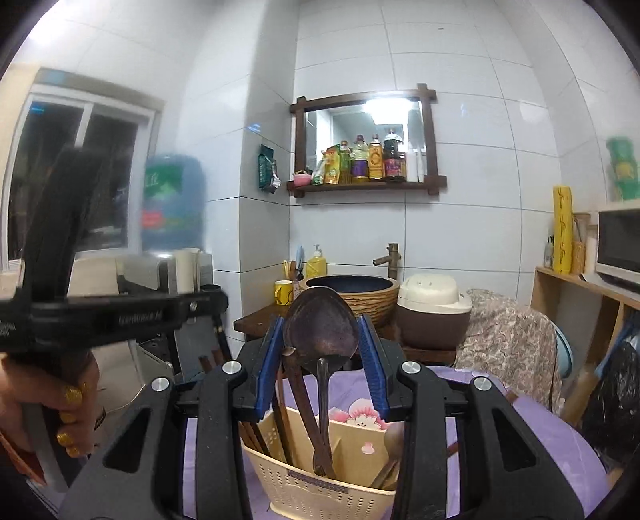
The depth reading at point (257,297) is 104.6 cm.
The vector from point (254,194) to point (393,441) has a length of 100.2 cm.
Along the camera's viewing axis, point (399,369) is 7.5 cm out.
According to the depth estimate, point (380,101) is 103.0 cm from the camera.
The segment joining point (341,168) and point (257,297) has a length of 69.8 cm.
